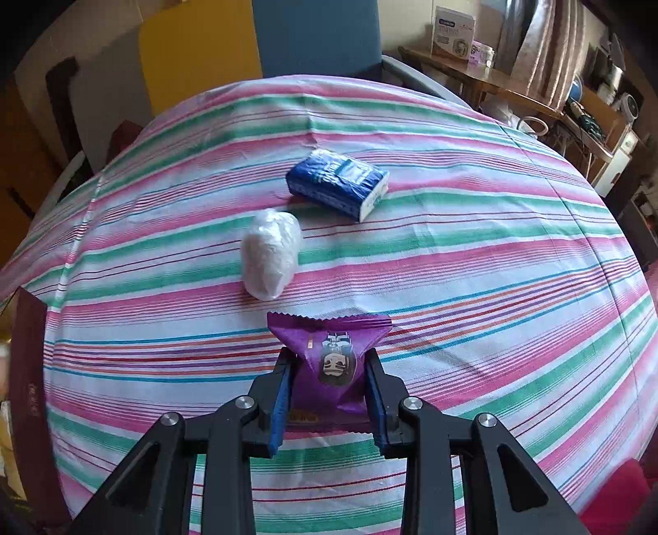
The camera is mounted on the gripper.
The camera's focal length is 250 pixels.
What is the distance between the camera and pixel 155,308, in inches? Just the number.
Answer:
6.6
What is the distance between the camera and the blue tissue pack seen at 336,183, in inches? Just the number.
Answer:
7.3
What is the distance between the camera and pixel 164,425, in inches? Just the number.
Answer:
2.4
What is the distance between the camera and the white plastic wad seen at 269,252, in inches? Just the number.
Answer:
5.9
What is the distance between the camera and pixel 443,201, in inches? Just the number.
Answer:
8.2
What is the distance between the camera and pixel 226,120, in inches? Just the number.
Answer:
9.5
